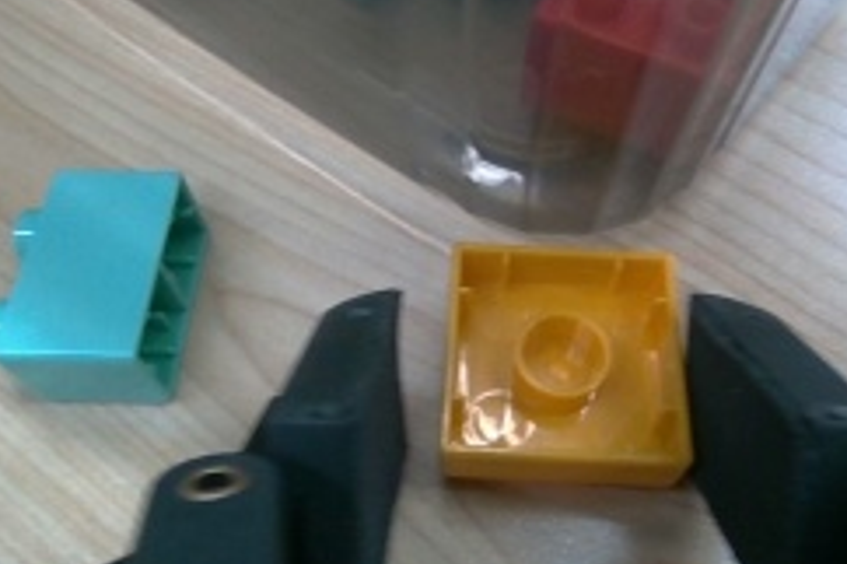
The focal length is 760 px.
Scanning the photo from the right edge inward, does the orange block near (568, 404) show up later than the light-blue plastic brick near (82, 334)? -> No.
Switching this landscape shot to portrait by rotating it 90 degrees to the right, is the light-blue plastic brick near (82, 334) above or below the orange block near (568, 404)? -> Above.
